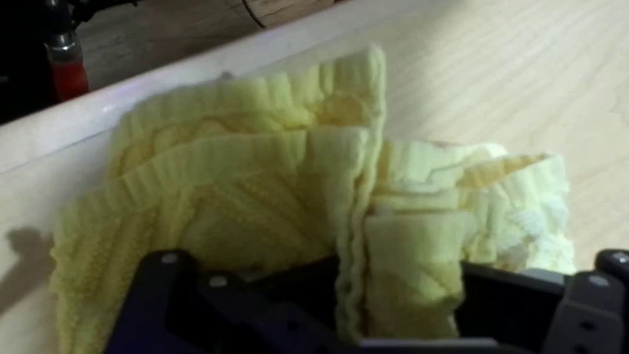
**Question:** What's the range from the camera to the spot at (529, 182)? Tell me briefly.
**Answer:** Close to 148 millimeters.

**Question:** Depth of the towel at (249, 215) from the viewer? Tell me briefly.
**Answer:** Its depth is about 133 millimeters.

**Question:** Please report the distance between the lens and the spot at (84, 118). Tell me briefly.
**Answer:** The spot at (84, 118) sits about 172 millimeters away.

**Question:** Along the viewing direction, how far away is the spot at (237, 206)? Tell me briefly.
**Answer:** Somewhere near 132 millimeters.

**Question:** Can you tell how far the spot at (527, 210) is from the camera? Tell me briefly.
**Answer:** It's about 147 millimeters away.

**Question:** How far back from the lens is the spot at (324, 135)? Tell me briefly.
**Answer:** 131 millimeters.

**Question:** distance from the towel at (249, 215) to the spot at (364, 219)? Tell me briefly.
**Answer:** 33 millimeters

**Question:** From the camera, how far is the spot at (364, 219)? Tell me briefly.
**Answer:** It's about 127 millimeters away.

